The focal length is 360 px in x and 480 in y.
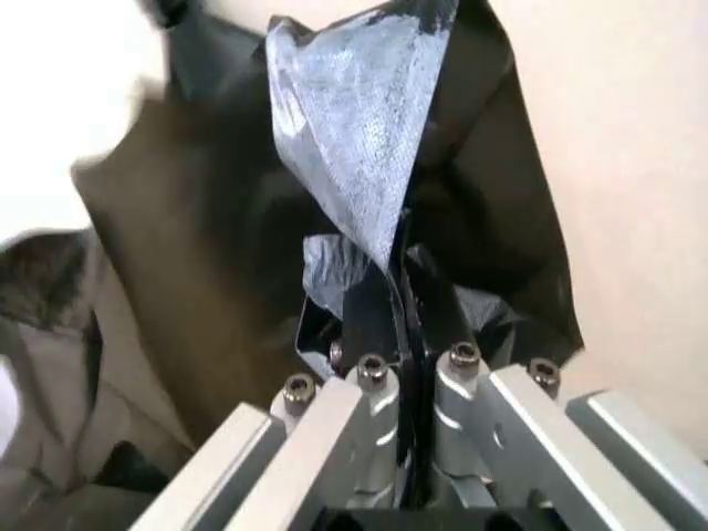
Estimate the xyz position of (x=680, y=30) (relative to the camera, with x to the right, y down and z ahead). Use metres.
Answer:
(0.274, -0.148, 0.295)

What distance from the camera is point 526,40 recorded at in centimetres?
32.3

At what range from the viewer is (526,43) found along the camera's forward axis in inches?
12.75

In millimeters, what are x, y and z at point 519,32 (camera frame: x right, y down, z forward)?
(153, -160, 321)

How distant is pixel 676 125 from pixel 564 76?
10.7 centimetres

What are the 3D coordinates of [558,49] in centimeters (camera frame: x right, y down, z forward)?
(18.8, -14.8, 32.0)

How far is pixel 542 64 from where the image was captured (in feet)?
1.08

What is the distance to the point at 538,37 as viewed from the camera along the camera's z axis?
0.32 metres

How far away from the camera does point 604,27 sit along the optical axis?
12.02 inches

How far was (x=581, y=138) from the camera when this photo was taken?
35.0 cm

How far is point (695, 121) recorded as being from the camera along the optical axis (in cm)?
32.1

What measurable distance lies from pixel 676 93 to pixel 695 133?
37mm

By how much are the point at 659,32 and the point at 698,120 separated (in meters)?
0.08

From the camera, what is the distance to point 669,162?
1.119 feet

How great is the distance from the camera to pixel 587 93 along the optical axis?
331 mm

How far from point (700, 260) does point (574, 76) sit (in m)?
0.21
